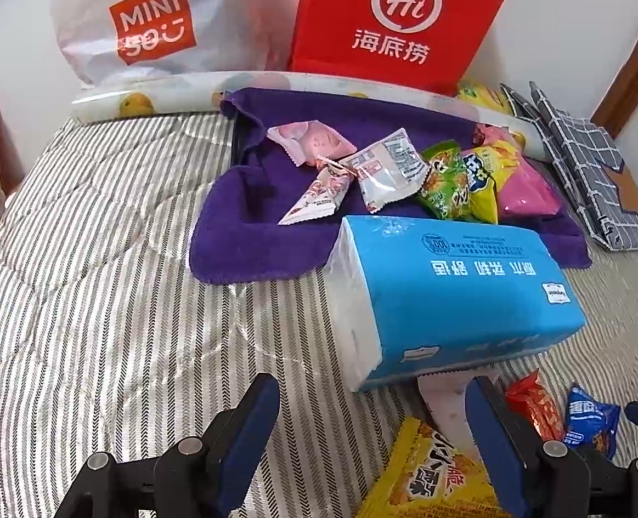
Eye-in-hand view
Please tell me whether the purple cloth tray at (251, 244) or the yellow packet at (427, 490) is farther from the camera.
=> The purple cloth tray sits farther back.
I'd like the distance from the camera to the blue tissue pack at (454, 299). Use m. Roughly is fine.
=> It's about 0.16 m away.
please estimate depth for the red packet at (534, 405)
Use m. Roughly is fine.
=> Estimated at 0.16 m.
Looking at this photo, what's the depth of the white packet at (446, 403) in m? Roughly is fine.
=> About 0.16 m.
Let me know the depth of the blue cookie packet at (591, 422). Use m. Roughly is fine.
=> Roughly 0.16 m from the viewpoint.
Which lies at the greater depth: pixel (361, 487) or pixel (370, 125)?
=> The more distant is pixel (370, 125).
